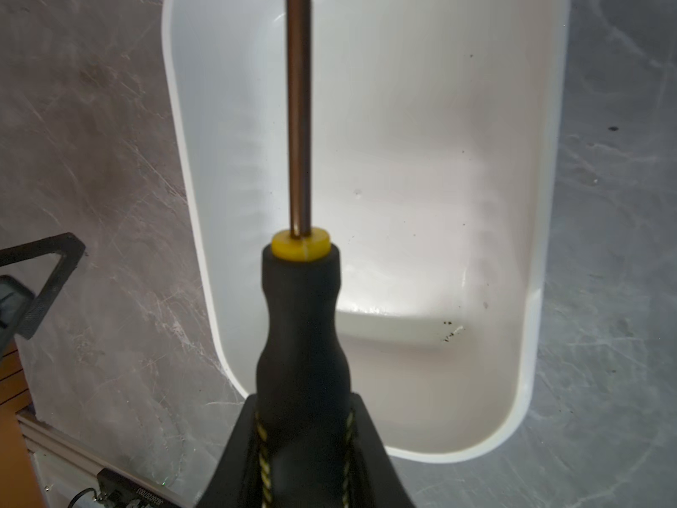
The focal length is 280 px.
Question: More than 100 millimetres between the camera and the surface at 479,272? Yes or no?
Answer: Yes.

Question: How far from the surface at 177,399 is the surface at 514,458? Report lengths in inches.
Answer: 12.5 inches.

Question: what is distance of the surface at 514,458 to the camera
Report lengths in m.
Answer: 0.208 metres.

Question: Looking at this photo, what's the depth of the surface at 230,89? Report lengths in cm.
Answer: 17.4 centimetres.

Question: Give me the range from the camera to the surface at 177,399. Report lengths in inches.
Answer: 12.1 inches.

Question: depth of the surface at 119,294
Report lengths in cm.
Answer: 29.6 centimetres.

